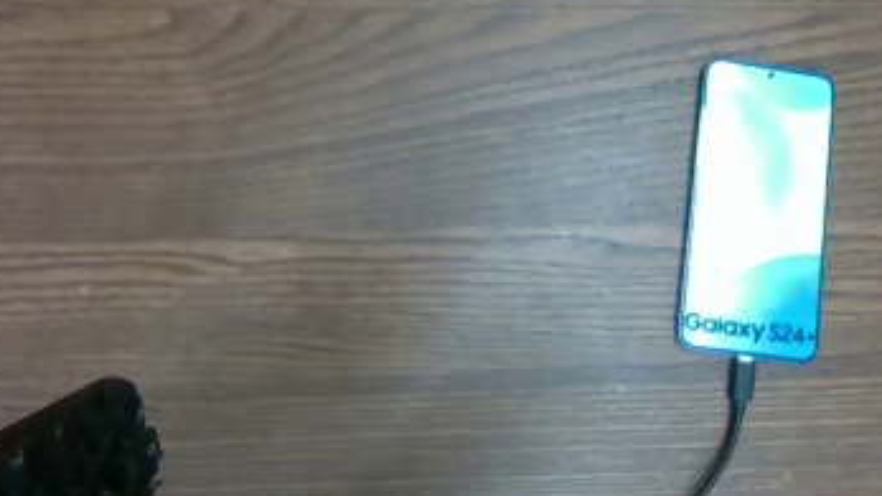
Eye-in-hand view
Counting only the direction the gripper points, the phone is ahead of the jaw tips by 31 centimeters.
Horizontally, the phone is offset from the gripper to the right.
